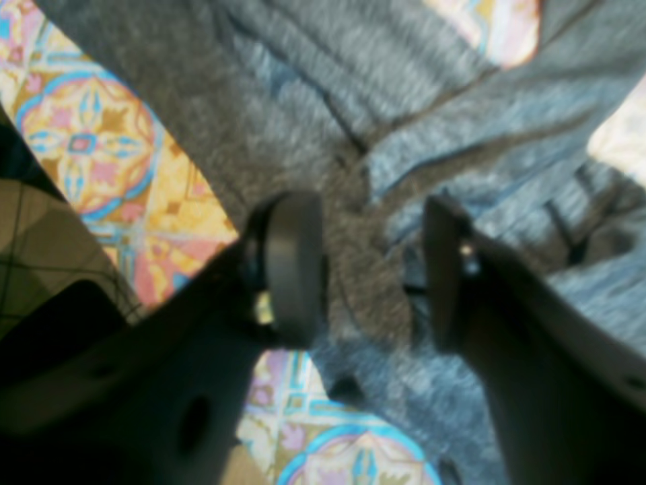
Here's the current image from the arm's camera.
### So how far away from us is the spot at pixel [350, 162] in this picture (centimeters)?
From where the picture was taken, the spot at pixel [350, 162] is about 17.3 centimeters away.

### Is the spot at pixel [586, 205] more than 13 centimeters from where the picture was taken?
yes

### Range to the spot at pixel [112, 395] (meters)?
The camera sees the spot at pixel [112, 395] at a depth of 0.056 meters.

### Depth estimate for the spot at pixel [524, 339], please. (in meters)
Relative to the camera, the spot at pixel [524, 339] sits at a depth of 0.066 meters.

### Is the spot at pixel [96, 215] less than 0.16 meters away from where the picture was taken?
no

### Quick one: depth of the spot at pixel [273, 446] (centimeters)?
The distance between the lens and the spot at pixel [273, 446] is 18.8 centimeters.

